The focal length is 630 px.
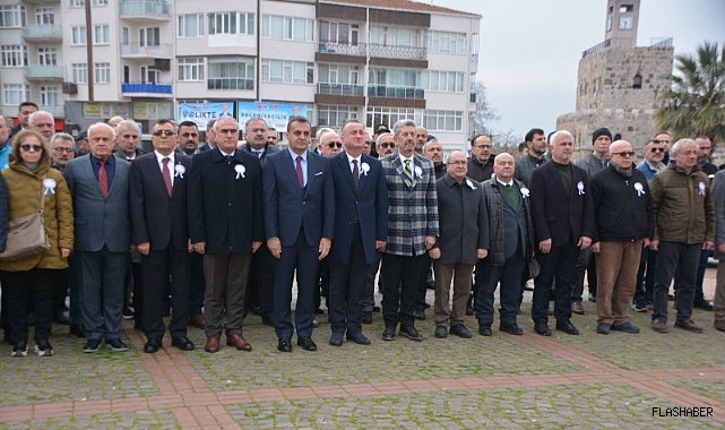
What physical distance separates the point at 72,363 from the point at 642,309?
7902 millimetres

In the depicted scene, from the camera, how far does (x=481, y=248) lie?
301 inches

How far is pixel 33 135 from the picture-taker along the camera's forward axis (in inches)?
245

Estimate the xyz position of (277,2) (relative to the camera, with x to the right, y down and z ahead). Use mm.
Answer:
(-5983, -14957, 44500)

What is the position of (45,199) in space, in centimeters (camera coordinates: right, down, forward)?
(-312, -15, 621)

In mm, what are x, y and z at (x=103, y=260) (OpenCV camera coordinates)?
(-2713, 480, 6609)

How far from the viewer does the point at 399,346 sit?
7098 mm

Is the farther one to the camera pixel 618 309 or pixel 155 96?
pixel 155 96

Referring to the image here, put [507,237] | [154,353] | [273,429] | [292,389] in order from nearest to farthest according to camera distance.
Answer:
[273,429] < [292,389] < [154,353] < [507,237]

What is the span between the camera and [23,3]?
49938mm

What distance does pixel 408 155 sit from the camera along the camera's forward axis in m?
7.35

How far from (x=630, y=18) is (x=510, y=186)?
201ft

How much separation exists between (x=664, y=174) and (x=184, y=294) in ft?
20.9

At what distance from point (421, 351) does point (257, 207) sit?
2377 millimetres

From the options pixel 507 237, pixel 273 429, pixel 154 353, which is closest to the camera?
pixel 273 429

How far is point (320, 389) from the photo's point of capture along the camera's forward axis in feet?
18.1

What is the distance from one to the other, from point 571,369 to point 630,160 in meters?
3.02

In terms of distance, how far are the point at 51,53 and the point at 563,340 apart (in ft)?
174

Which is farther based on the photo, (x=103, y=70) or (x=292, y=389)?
(x=103, y=70)

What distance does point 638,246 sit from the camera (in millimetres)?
8258

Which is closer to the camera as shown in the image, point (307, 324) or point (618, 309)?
point (307, 324)

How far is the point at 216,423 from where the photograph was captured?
469 cm

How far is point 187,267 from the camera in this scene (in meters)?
6.72
